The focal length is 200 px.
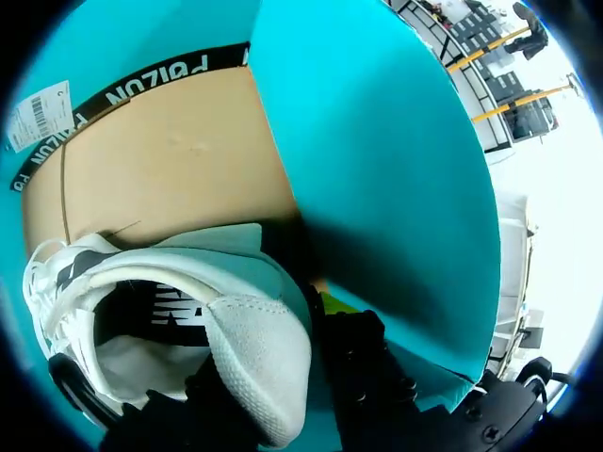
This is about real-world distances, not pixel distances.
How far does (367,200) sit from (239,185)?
0.110 metres

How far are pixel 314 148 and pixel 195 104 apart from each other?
13.3cm

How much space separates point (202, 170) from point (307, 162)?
91 millimetres

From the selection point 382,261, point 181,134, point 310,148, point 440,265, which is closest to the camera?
point 440,265

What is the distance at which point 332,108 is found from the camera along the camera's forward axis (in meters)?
0.087

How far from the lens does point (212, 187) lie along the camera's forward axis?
152 mm

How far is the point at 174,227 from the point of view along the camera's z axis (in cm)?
14.1

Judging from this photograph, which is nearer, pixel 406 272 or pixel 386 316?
pixel 406 272

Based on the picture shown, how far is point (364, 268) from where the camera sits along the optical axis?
11.2 centimetres

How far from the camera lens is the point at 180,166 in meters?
0.144

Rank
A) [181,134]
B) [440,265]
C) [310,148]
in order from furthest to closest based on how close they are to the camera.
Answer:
[181,134] → [310,148] → [440,265]

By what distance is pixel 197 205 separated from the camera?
14.8 cm

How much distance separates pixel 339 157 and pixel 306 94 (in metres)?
0.045

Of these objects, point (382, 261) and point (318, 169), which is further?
point (318, 169)

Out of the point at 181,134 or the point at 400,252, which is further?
the point at 181,134

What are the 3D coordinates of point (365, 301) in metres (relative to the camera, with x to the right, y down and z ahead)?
(0.042, 0.054, 0.123)

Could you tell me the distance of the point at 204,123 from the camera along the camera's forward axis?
151mm

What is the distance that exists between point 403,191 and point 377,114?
32 mm

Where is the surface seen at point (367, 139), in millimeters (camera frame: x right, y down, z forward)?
(27, -35, 76)

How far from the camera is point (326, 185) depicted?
12.0cm

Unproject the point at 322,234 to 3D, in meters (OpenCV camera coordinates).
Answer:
(0.015, 0.009, 0.148)

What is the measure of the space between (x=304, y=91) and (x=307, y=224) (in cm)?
10.4

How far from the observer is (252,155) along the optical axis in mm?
164
